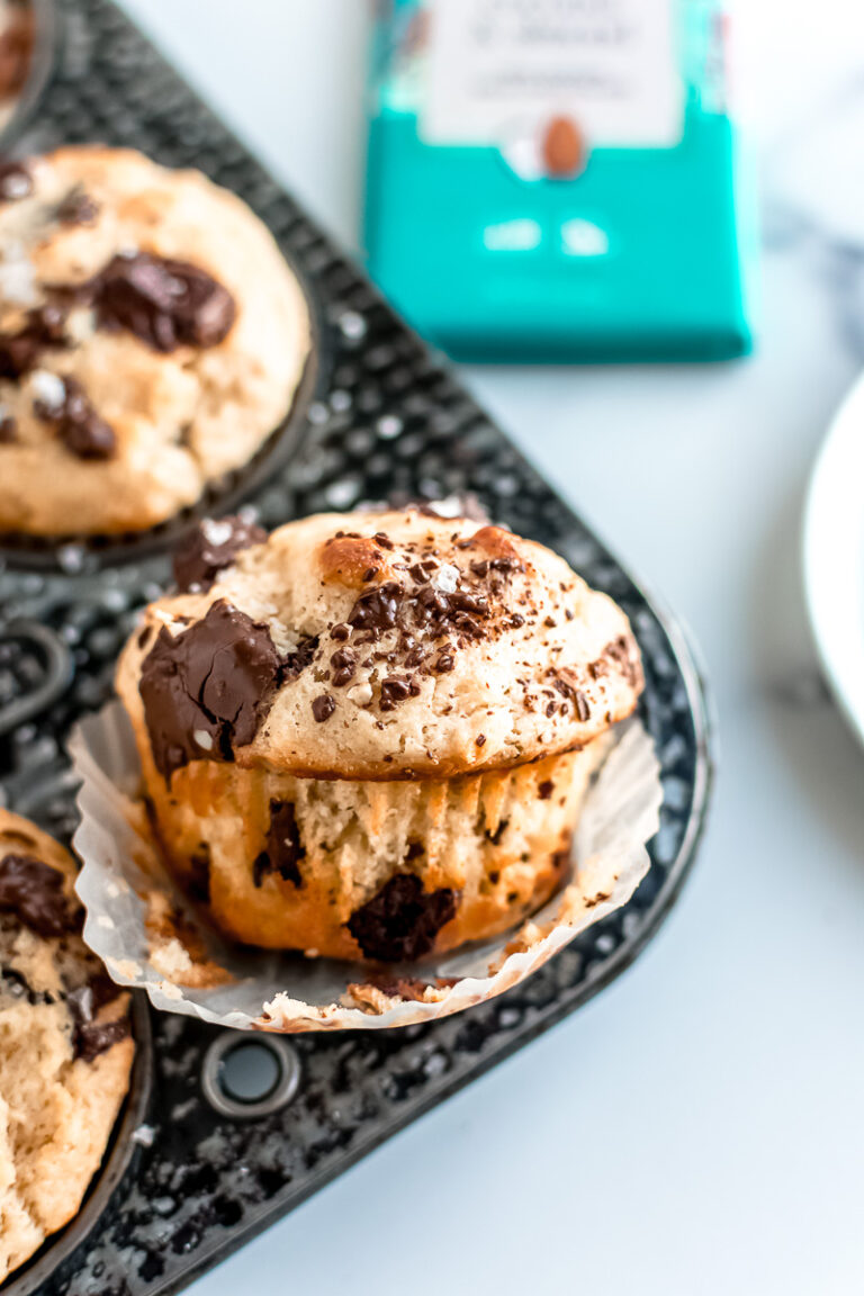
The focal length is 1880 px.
1. ok so the chocolate chunk seen at (207, 687) and the spot at pixel (599, 408), which one is further away from the camera in this shot
spot at pixel (599, 408)
2. Could you tell me how far apart the chocolate chunk seen at (207, 687) and the second muffin in tin seen at (375, 727) really are in m? Leave out the unit.
0.025
3. From the camera's point of view, is the second muffin in tin seen at (375, 727) more than 0.1 metres away? Return a boolean.
True
